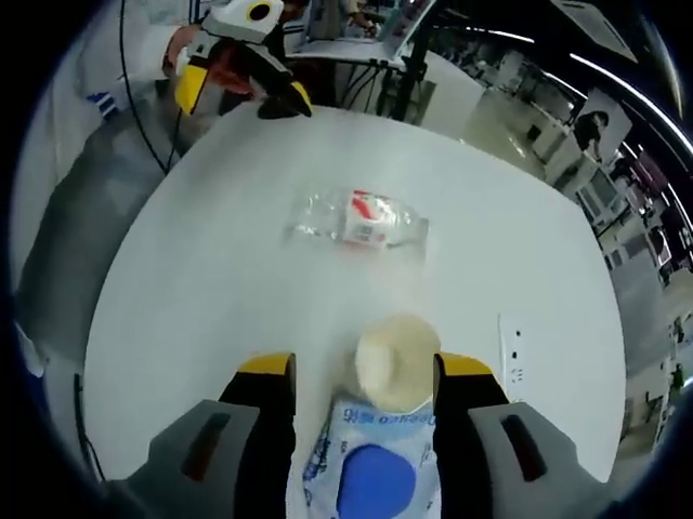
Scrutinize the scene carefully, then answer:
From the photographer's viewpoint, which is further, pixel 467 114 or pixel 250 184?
pixel 467 114

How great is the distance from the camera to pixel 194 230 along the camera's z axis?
0.823 ft

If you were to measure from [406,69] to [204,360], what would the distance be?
2.422 feet

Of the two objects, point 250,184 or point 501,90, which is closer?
point 250,184

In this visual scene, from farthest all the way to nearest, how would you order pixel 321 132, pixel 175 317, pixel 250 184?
pixel 321 132
pixel 250 184
pixel 175 317

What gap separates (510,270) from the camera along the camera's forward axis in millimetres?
311

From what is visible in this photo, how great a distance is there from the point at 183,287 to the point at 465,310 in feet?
1.138

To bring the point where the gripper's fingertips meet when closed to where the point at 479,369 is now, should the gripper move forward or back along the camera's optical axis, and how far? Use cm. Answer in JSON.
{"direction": "back", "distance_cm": 4.9}

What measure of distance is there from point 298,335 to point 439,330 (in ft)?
0.512

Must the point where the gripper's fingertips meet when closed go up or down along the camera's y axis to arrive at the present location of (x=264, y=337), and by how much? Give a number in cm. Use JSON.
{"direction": "down", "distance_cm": 3.1}

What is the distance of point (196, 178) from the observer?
0.297 metres

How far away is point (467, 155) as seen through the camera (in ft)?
1.568

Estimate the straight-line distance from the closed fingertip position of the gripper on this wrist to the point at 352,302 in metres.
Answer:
0.118

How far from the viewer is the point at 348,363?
20.9cm

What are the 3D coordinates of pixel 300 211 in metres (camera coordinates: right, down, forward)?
(-0.078, -0.055, 0.296)

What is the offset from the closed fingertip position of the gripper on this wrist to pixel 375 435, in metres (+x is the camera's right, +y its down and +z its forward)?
(0.004, 0.117, 0.037)

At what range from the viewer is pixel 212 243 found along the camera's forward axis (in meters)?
0.248

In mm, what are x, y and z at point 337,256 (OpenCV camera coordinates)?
(-26, 5, 271)

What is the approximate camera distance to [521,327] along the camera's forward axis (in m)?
0.261

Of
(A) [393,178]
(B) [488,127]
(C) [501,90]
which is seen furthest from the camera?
(C) [501,90]

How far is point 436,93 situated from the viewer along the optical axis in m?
1.410

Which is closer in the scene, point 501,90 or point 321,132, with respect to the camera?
point 321,132

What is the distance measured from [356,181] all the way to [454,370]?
314 millimetres

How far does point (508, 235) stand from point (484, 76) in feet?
16.996

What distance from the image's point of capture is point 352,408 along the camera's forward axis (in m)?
0.174

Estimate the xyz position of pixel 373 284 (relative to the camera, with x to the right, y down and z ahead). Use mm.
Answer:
(16, 37, 260)

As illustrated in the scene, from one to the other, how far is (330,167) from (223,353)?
0.310 m
